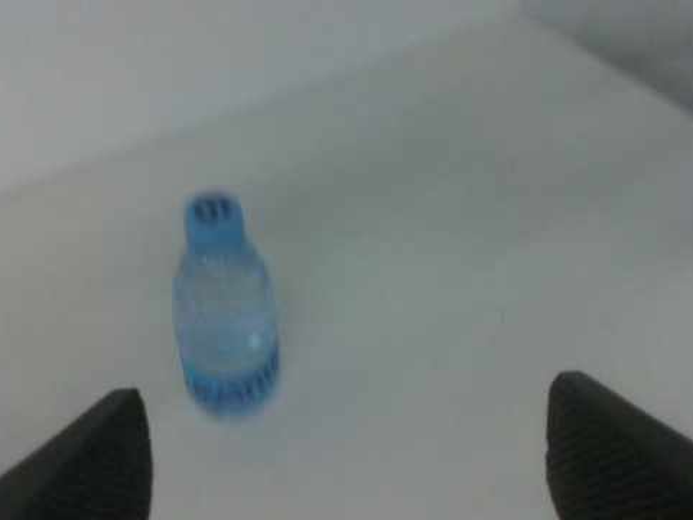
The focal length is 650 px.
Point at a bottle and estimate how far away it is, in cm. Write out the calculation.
Pixel: (225, 374)
Endpoints: (173, 310), (273, 296)
Size in the image = √((273 − 173)² + (310 − 296)²) = 101 px
Real size ≈ 5.9 cm
Depth = focal length × real size / size in the image = 650 × 5.9 / 101 = 38.0 cm
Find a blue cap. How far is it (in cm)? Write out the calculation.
Pixel: (212, 217)
Endpoints: (185, 220), (241, 220)
Size in the image = 241 − 185 = 56 px
Real size ≈ 2.9 cm
Depth = focal length × real size / size in the image = 650 × 2.9 / 56 = 33.7 cm
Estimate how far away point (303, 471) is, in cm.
42.1
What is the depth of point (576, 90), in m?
0.747
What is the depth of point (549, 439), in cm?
11.9
